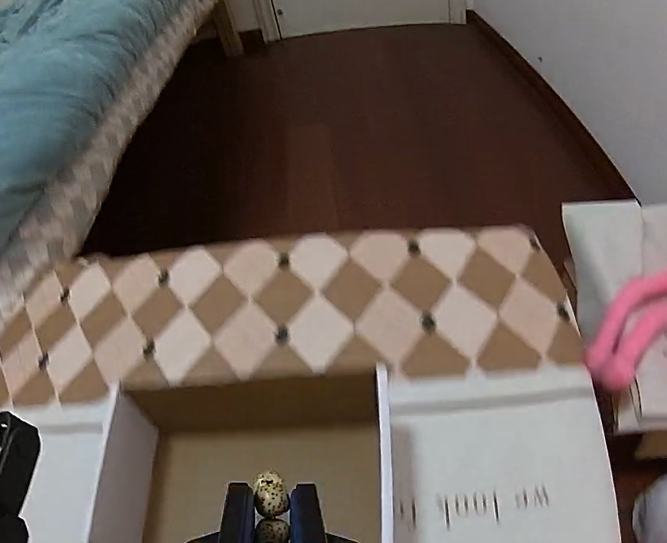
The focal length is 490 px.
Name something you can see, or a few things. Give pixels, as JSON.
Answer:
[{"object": "open box", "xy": [251, 468]}]

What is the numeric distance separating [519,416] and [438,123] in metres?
1.270

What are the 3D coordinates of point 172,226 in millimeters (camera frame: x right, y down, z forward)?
(-421, -129, 1252)

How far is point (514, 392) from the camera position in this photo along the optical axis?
346 millimetres

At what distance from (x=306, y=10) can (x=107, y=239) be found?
1.443 m

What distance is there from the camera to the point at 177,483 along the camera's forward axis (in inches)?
12.56

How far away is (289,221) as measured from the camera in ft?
3.954

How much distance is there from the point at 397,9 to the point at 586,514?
2.248m

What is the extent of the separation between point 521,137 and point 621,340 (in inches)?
36.10

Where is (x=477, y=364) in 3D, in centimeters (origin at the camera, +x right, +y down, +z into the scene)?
(11.3, 6.8, 36.5)

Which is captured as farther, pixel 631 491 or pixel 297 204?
pixel 297 204

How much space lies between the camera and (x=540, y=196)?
3.917ft

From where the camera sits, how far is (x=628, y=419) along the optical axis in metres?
0.573

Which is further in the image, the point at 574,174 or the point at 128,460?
the point at 574,174

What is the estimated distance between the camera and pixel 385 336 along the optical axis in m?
0.393

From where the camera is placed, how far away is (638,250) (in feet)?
2.443

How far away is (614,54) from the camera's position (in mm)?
988
